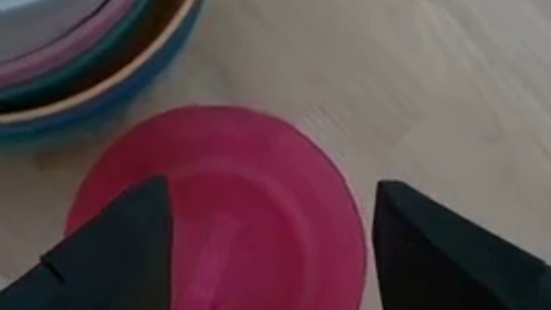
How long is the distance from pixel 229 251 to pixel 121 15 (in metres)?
0.130

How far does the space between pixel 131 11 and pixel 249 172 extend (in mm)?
113

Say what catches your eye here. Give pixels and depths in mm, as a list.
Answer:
- small round magenta plastic bowl (219, 249): 305 mm

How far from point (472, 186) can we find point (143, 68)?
18.2 cm

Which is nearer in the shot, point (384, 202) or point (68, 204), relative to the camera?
point (384, 202)

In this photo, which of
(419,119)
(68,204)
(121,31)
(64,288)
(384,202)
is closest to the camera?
(64,288)

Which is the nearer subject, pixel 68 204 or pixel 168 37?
pixel 168 37

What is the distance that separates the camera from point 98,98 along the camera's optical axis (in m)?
0.233

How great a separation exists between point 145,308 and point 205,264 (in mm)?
220

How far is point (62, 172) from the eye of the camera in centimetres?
30.5

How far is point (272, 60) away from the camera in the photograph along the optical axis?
0.341 metres

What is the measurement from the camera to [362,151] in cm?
33.5

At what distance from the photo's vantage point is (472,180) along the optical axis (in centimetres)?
34.1

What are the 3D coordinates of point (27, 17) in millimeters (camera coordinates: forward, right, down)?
(175, -69, -38)

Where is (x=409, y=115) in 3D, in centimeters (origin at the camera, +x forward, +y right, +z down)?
(34.5, 6.7, -2.1)

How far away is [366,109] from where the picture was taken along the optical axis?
34.2 centimetres

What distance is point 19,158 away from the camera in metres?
0.303

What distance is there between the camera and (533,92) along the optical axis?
36.2 centimetres
